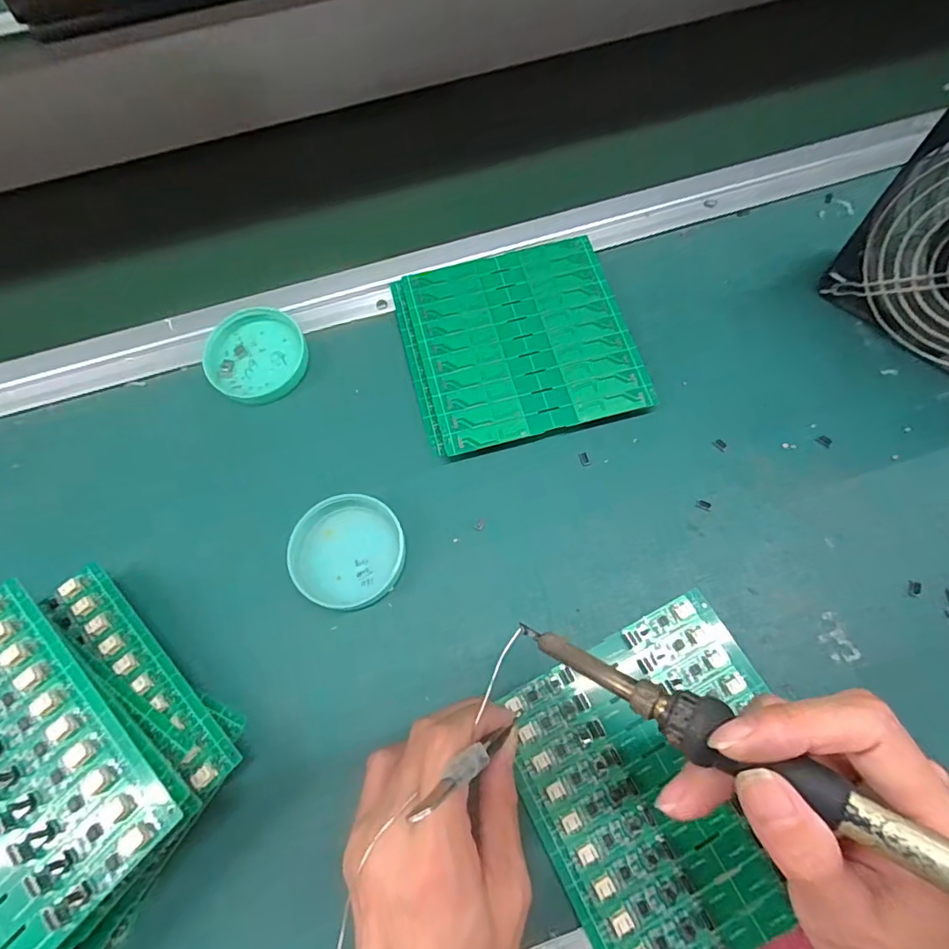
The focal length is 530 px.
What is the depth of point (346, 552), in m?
0.300
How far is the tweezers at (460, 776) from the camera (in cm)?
21.9
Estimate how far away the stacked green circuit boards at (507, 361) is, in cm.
35.6
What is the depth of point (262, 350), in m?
0.350
